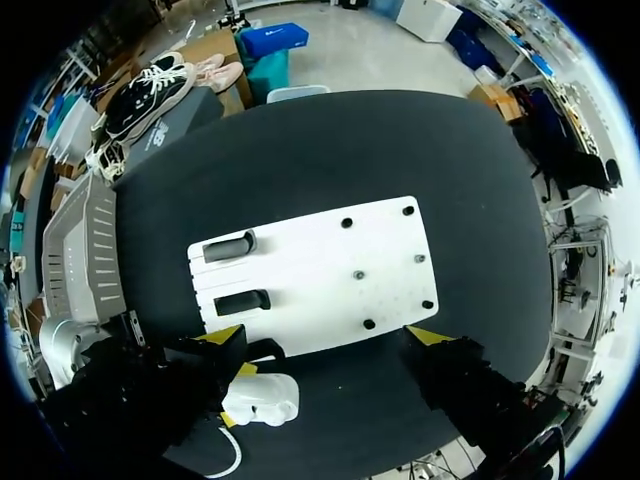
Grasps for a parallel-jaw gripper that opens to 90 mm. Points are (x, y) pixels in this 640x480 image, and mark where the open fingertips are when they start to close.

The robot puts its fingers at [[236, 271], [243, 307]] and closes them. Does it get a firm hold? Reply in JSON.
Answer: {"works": false, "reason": "misses"}

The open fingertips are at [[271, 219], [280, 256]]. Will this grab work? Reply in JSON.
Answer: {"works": false, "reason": "slips"}

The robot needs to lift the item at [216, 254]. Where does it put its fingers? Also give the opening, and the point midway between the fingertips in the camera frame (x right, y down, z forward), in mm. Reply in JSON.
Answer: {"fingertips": [[231, 231], [239, 267]], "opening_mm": 42, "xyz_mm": [-101, -2, 225]}

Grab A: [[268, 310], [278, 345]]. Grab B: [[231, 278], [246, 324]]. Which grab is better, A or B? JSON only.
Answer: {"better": "B", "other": "misses"}

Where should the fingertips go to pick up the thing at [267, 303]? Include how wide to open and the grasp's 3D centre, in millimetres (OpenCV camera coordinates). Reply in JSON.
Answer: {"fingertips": [[242, 281], [251, 317]], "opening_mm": 43, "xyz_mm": [-88, 55, 222]}

